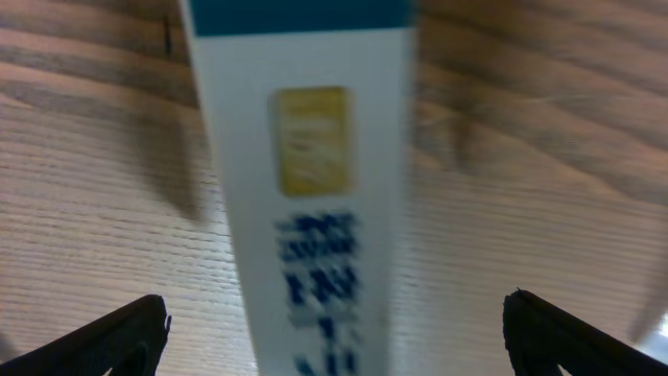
Q: From where this photo was taken, how far away is the point at (468, 94)?
A. 4.4 inches
B. 2.6 inches
A: A
Q: Depth of the point at (119, 28) from the viewer?
A. 2.4 inches
B. 3.8 inches
A: B
Q: How far does the camera sit from the point at (473, 189)?
A. 2.8 inches
B. 5.0 inches
A: B
Q: the point at (470, 276) vs the point at (455, 123), which is further away
A. the point at (470, 276)
B. the point at (455, 123)
A: A
